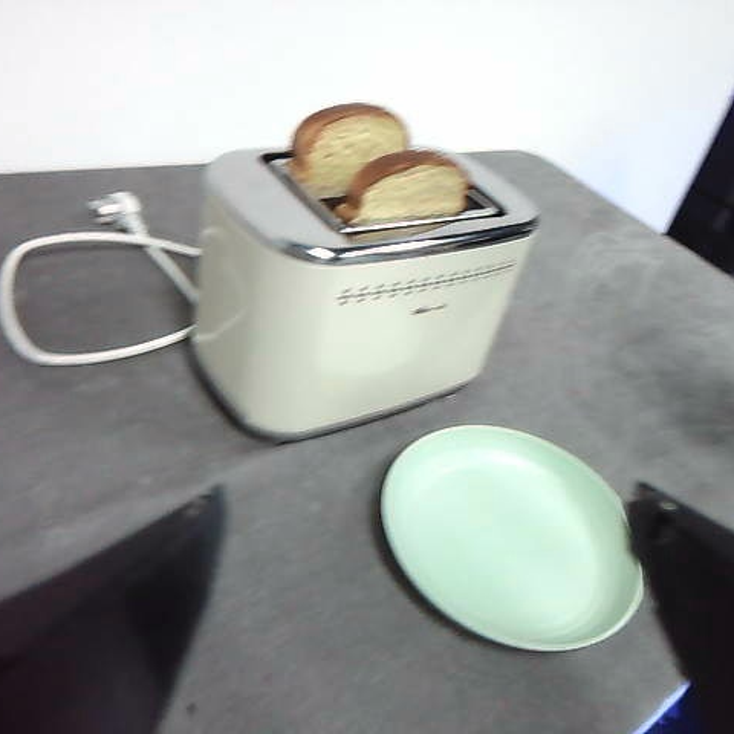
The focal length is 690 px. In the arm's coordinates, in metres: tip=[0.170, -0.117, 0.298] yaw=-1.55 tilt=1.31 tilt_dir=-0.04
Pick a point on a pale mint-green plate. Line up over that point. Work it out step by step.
Pale mint-green plate: at (505, 528)
Spot straight below the gripper: below the picture
Offset right in the picture ≈ 0.128 m
Offset up in the picture ≈ 0.263 m
Picture right, in the arm's axes = (cos(yaw), sin(yaw)) = (cos(-1.55), sin(-1.55)) = (0.021, -1.000)
Picture up, in the arm's axes = (-sin(yaw), cos(yaw)) = (1.000, 0.021)
Move = offset right × picture right + offset up × picture up = 0.128 × (0.021, -1.000) + 0.263 × (1.000, 0.021) = (0.266, -0.122) m
New position = tip + move = (0.170, -0.117) + (0.266, -0.122) = (0.436, -0.239) m
Length of the move = √(0.266² + (-0.122)²) = 0.293 m
Lined up before the move (within 0.02 m)? 0.293 ≥ 0.02, so no
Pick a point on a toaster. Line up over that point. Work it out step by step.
Toaster: at (335, 324)
Spot straight below the gripper: below the picture
Offset right in the picture ≈ -0.027 m
Offset up in the picture ≈ 0.309 m
Picture right, in the arm's axes = (cos(yaw), sin(yaw)) = (cos(-1.55), sin(-1.55)) = (0.021, -1.000)
Picture up, in the arm's axes = (-sin(yaw), cos(yaw)) = (1.000, 0.021)
Move = offset right × picture right + offset up × picture up = -0.027 × (0.021, -1.000) + 0.309 × (1.000, 0.021) = (0.308, 0.033) m
New position = tip + move = (0.170, -0.117) + (0.308, 0.033) = (0.478, -0.084) m
Length of the move = √(0.308² + 0.033²) = 0.310 m
Lined up before the move (within 0.02 m)? 0.310 ≥ 0.02, so no
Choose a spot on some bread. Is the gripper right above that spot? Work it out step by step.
Bread: at (346, 136)
Spot straight below the gripper: below the picture
Offset right in the picture ≈ -0.045 m
Offset up in the picture ≈ 0.427 m
Picture right, in the arm's axes = (cos(yaw), sin(yaw)) = (cos(-1.55), sin(-1.55)) = (0.021, -1.000)
Picture up, in the arm's axes = (-sin(yaw), cos(yaw)) = (1.000, 0.021)
Move = offset right × picture right + offset up × picture up = -0.045 × (0.021, -1.000) + 0.427 × (1.000, 0.021) = (0.426, 0.054) m
New position = tip + move = (0.170, -0.117) + (0.426, 0.054) = (0.596, -0.063) m
Length of the move = √(0.426² + 0.054²) = 0.429 m
Lined up (within 0.02 m)? 0.429 ≥ 0.02, so no
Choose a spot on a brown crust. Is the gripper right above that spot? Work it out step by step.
Brown crust: at (399, 161)
Spot straight below the gripper: below the picture
Offset right in the picture ≈ -0.006 m
Offset up in the picture ≈ 0.360 m
Picture right, in the arm's axes = (cos(yaw), sin(yaw)) = (cos(-1.55), sin(-1.55)) = (0.021, -1.000)
Picture up, in the arm's axes = (-sin(yaw), cos(yaw)) = (1.000, 0.021)
Move = offset right × picture right + offset up × picture up = -0.006 × (0.021, -1.000) + 0.360 × (1.000, 0.021) = (0.360, 0.014) m
New position = tip + move = (0.170, -0.117) + (0.360, 0.014) = (0.530, -0.103) m
Length of the move = √(0.360² + 0.014²) = 0.360 m
Lined up (within 0.02 m)? 0.360 ≥ 0.02, so no
